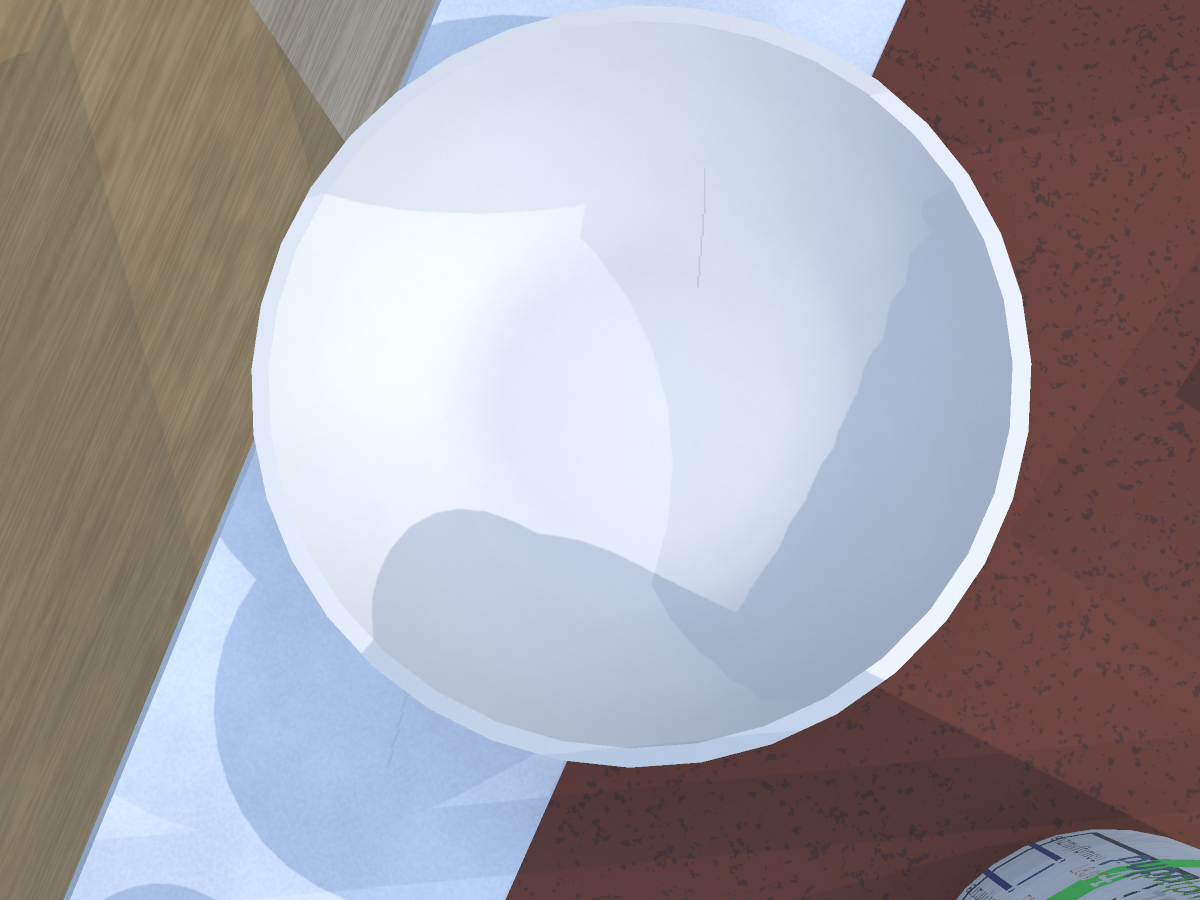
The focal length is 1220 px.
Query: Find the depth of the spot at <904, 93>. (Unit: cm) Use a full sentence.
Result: The camera sees the spot at <904, 93> at a depth of 24.4 centimetres.
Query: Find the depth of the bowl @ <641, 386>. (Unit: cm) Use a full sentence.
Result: The camera sees the bowl @ <641, 386> at a depth of 23.4 centimetres.
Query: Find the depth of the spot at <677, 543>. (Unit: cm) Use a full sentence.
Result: The camera sees the spot at <677, 543> at a depth of 22.8 centimetres.
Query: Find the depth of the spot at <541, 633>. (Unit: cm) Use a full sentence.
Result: The camera sees the spot at <541, 633> at a depth of 21.9 centimetres.
